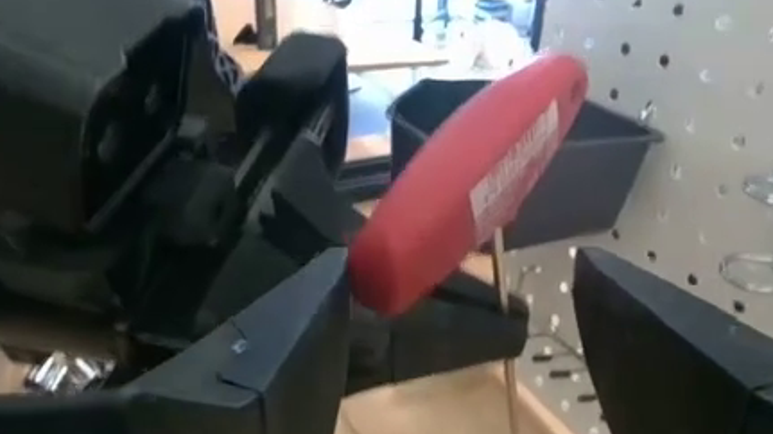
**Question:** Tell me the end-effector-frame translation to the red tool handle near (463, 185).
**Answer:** 4 mm left, 15 mm up and 7 mm forward, relative to the hand.

